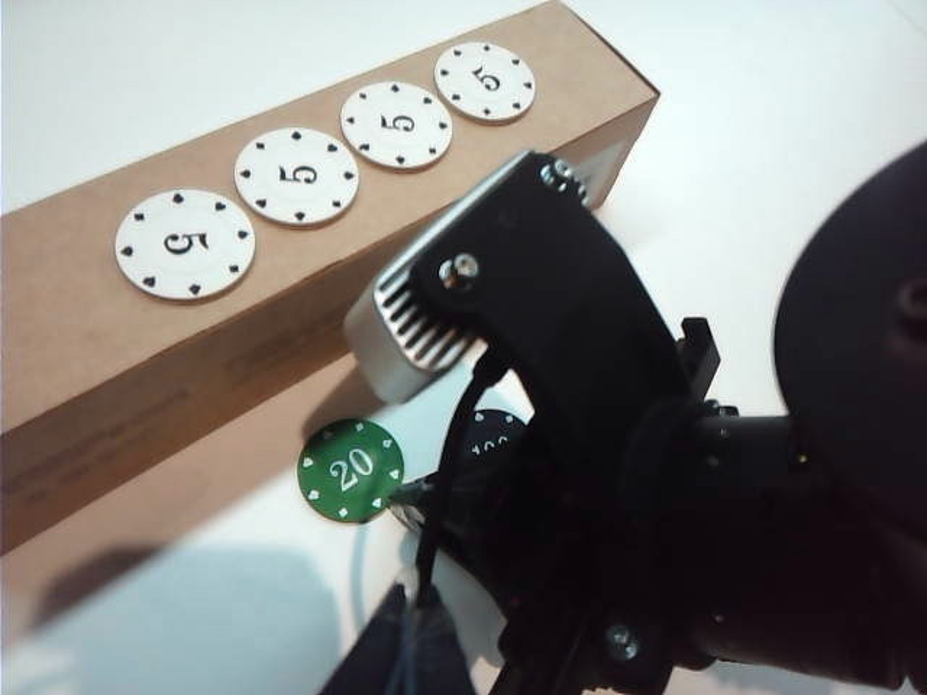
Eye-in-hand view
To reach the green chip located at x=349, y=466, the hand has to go left.
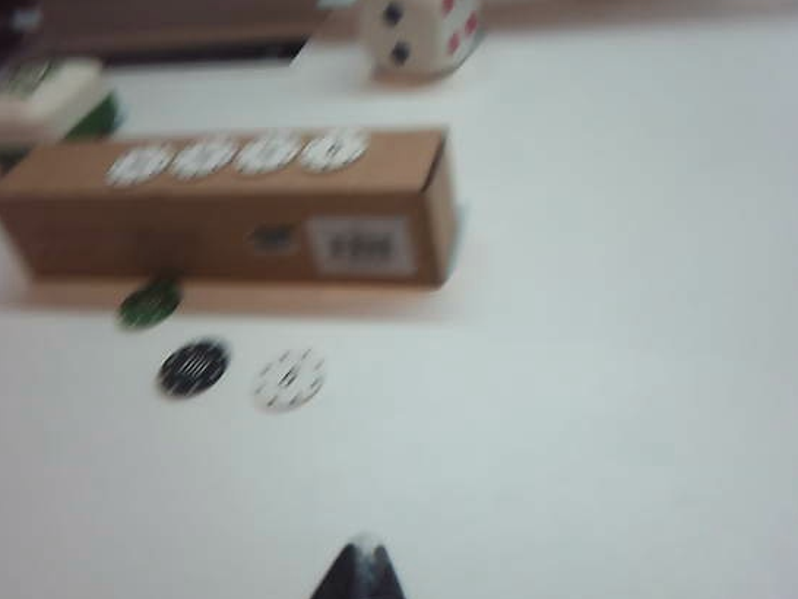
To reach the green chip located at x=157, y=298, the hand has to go left.
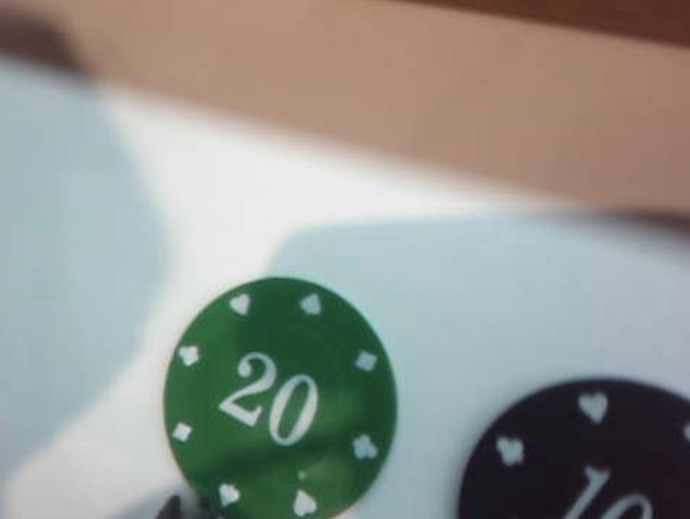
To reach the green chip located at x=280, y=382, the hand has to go right.
